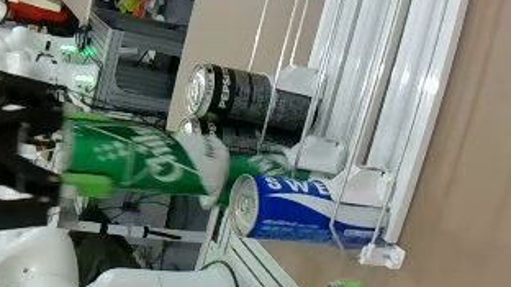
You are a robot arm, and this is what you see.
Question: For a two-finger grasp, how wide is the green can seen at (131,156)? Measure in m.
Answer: It measures about 0.053 m.

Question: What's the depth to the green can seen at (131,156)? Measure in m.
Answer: 0.461 m or so.

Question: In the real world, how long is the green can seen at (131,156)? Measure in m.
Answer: I'd put the green can seen at (131,156) at 0.139 m.

